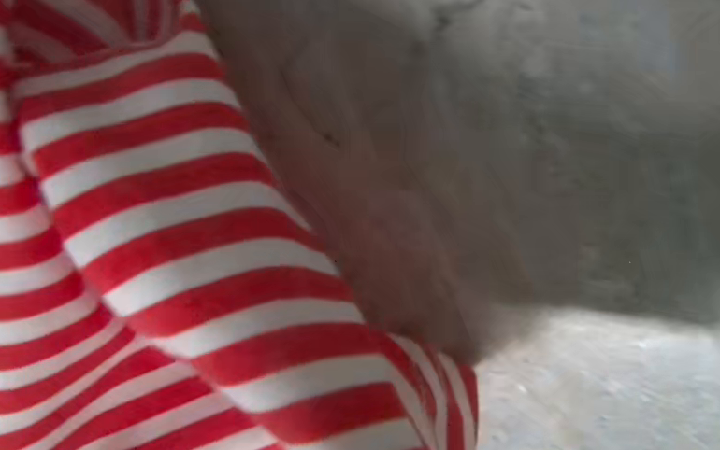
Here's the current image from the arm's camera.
Relative to the camera, the surface at (547, 253) sits at a depth of 11.5 cm.
Taking the surface at (493, 70) as the reference, the surface at (40, 387) is farther away by 2.1 cm.
The camera sees the surface at (35, 208) at a depth of 11.3 cm.
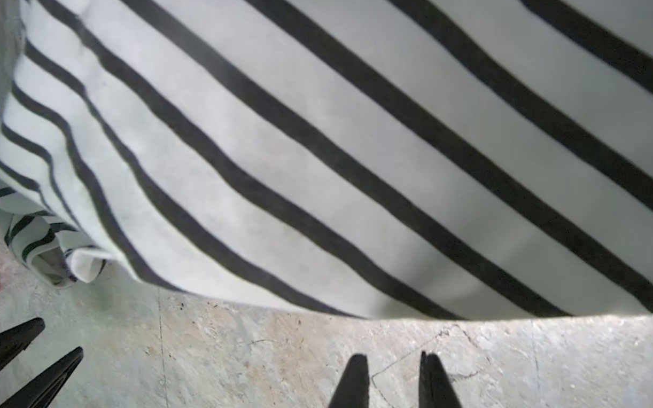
Relative to the camera, the surface at (180, 339) sits at a depth of 24.3 cm.
The camera sees the surface at (560, 142) at a depth of 8.3 cm.
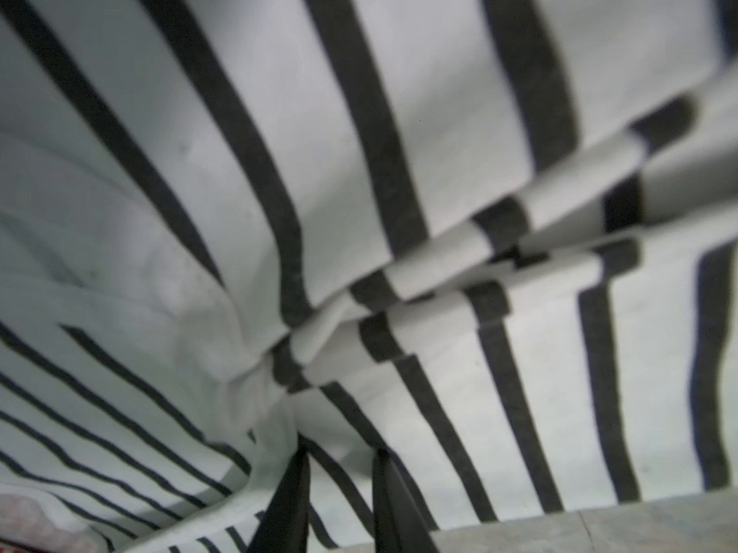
Relative to the camera, the surface at (294, 318) sits at a depth of 6.9 cm.
The camera sees the surface at (47, 517) at a depth of 12.7 cm.
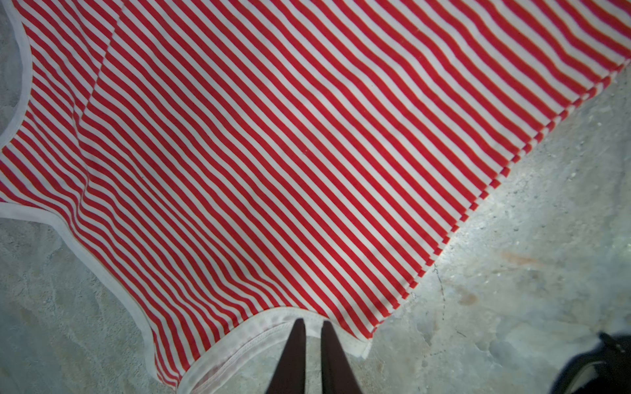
Relative to the camera, the surface at (221, 212) sits at a depth of 18.0 cm.
The camera sees the surface at (245, 313) at a depth of 18.7 cm.
